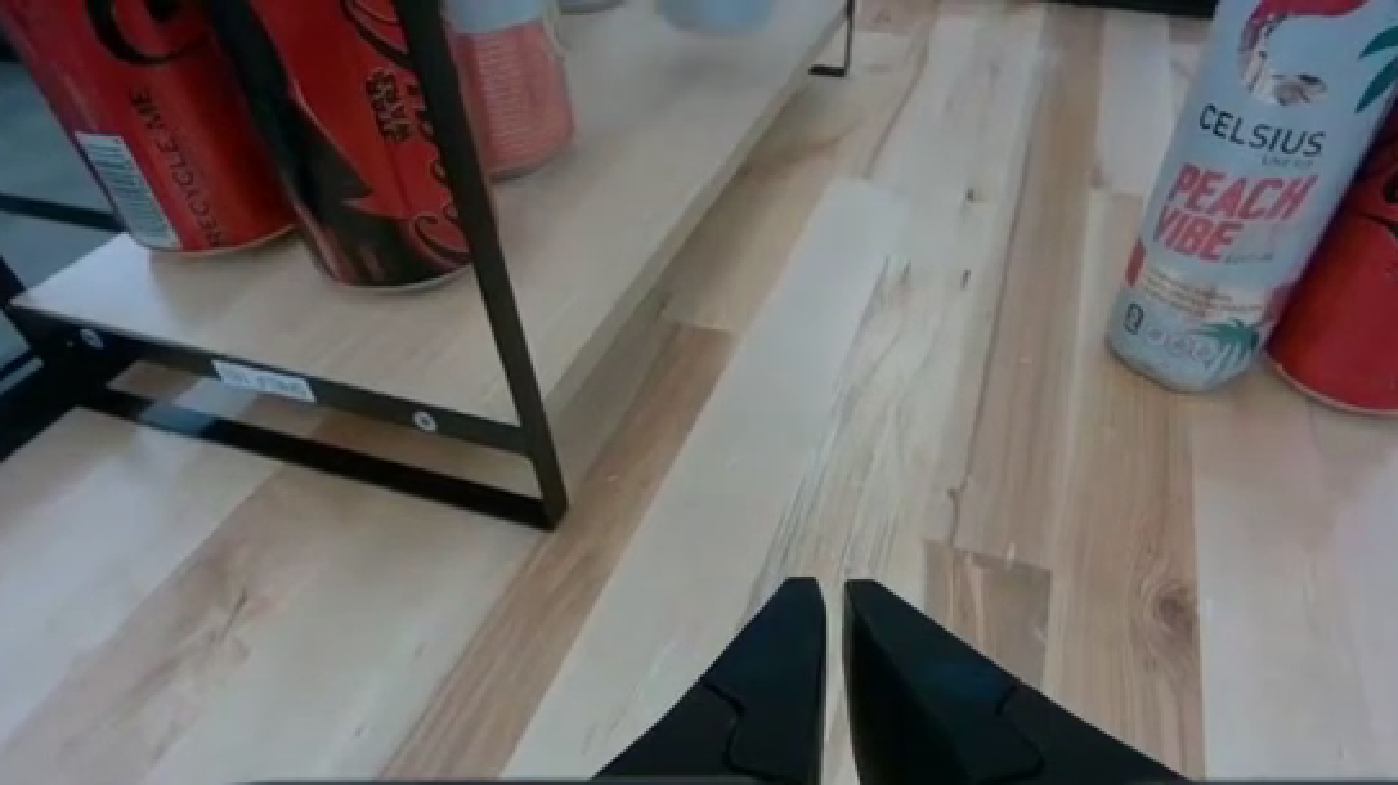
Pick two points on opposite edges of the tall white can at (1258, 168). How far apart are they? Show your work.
Actual size: about 5.5 cm
Edges: (1177, 124), (1334, 209)
Size in pixels = sqrt((1334 - 1177)^2 + (209 - 124)^2) = 179 px
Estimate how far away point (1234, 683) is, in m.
0.23
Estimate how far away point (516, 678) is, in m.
0.23
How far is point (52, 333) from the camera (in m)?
0.28
